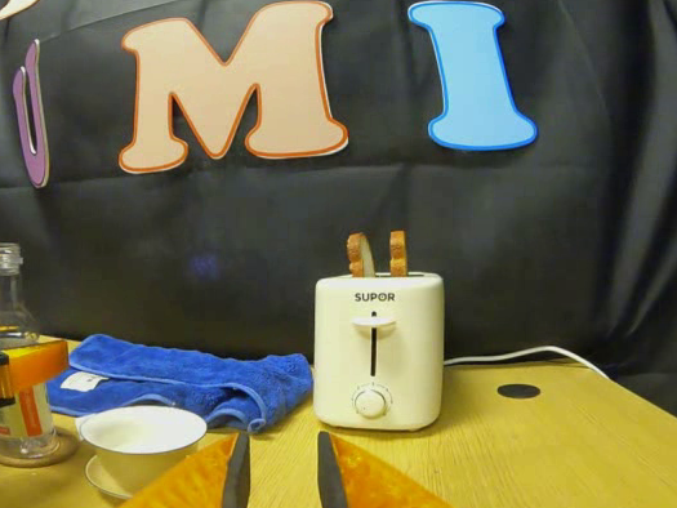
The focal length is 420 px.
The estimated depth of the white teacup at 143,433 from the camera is 9.5 in.
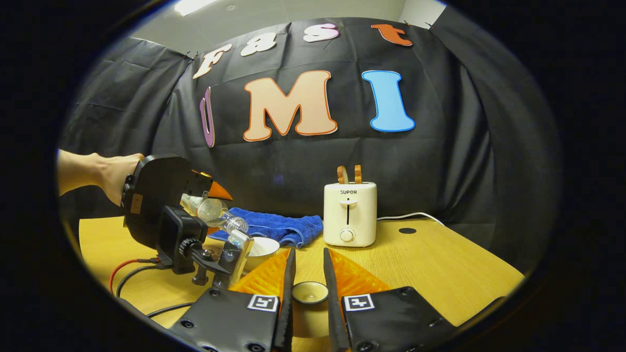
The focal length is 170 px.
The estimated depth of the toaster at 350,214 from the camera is 14.0 in.
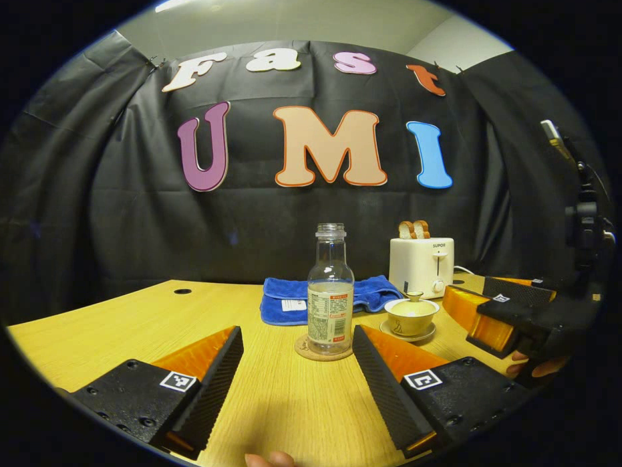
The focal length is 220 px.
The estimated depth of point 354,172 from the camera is 24.2 in.
